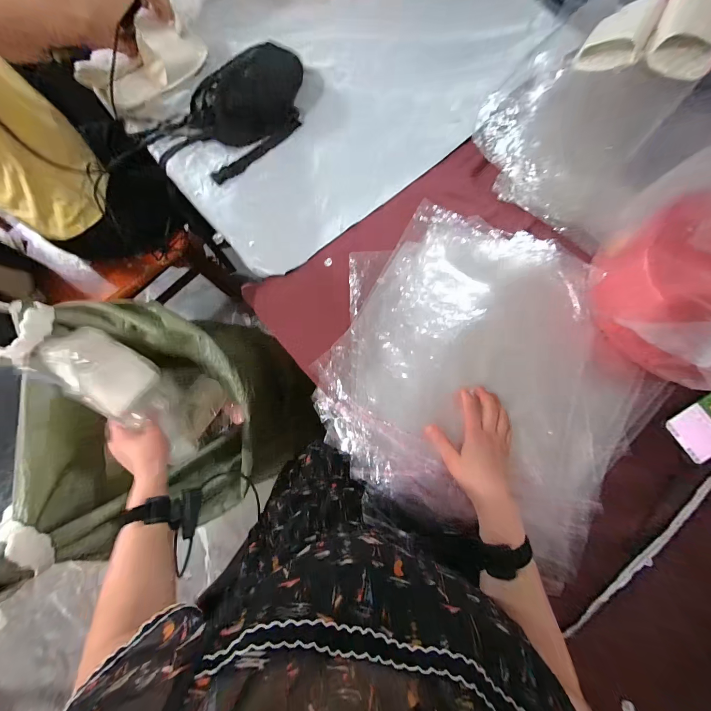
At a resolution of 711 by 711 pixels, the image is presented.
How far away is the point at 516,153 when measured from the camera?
582 millimetres

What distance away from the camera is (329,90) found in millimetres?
686

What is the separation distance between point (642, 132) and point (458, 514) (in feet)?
2.394

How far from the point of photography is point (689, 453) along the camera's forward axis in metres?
0.480

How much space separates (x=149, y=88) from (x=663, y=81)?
966 millimetres

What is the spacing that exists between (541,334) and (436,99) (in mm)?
595

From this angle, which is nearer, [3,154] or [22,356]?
[22,356]

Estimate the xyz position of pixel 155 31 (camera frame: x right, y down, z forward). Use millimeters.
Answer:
(-436, -705, 656)

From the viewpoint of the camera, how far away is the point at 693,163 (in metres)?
0.454

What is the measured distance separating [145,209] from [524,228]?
96.3 cm

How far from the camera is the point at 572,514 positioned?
17.29 inches

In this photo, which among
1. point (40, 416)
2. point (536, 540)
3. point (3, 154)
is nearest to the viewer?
point (536, 540)

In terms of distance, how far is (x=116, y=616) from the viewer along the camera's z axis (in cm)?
34.6

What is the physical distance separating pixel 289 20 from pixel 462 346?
2.956 ft

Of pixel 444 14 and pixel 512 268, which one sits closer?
pixel 512 268

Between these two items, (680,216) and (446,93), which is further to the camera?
(446,93)

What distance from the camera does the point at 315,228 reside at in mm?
582

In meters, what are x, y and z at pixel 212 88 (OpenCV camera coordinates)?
(-0.285, -0.531, 0.600)

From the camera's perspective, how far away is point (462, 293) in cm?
51.3

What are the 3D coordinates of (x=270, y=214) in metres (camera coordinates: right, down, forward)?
(-0.165, -0.275, 0.588)

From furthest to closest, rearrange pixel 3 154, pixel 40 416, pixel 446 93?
pixel 446 93 > pixel 3 154 > pixel 40 416

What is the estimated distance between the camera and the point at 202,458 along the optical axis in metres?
0.664

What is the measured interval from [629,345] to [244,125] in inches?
32.37
